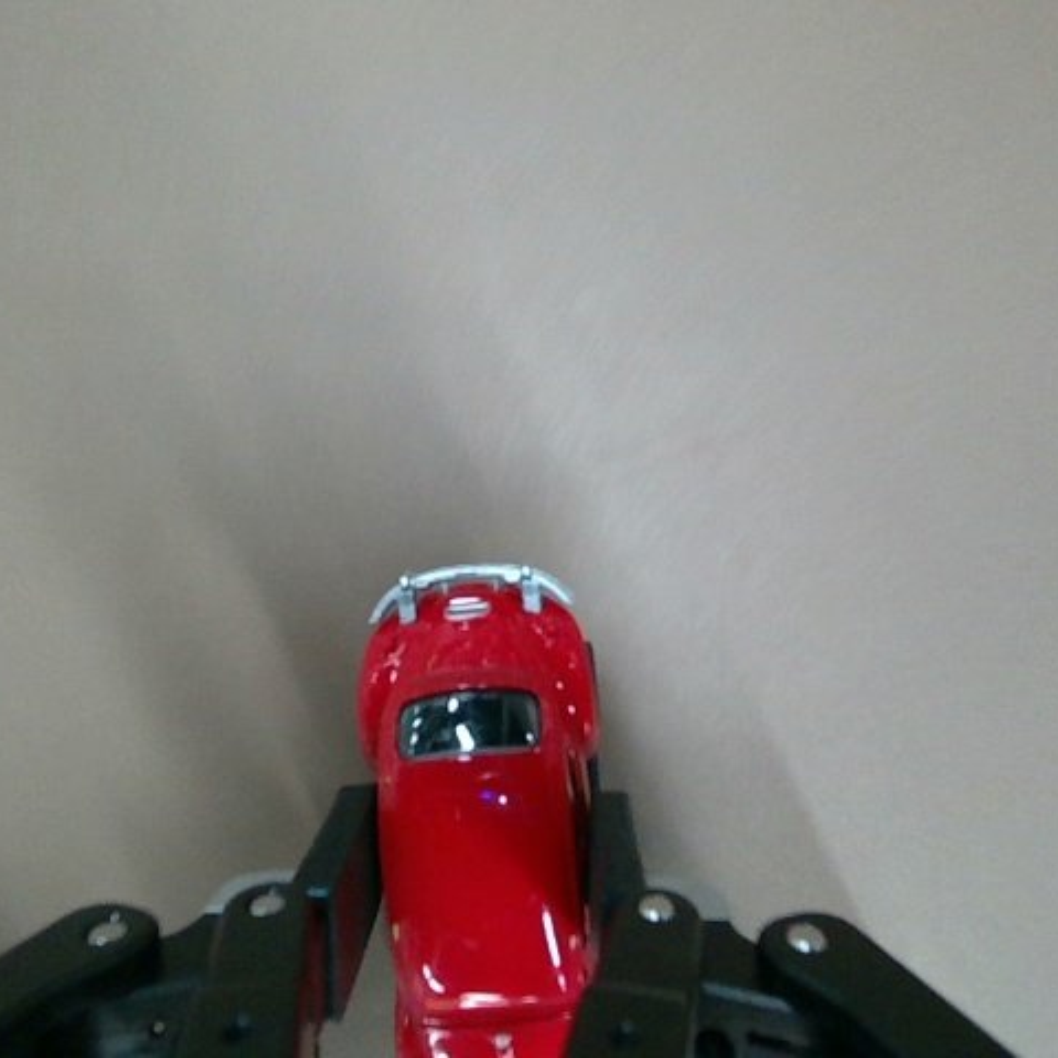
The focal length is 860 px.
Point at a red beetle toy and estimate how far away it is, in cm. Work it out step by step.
Position in the image: (479, 704)
Edge pixels: (380, 811), (587, 811)
Span in the image = 587 - 380 = 207 px
Real span ≈ 3.6 cm
Distance from the camera = focal length · real span / span in the image = 860 · 3.6 / 207 = 15.0 cm
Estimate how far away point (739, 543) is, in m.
0.215
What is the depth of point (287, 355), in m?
0.208
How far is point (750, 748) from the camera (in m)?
0.217
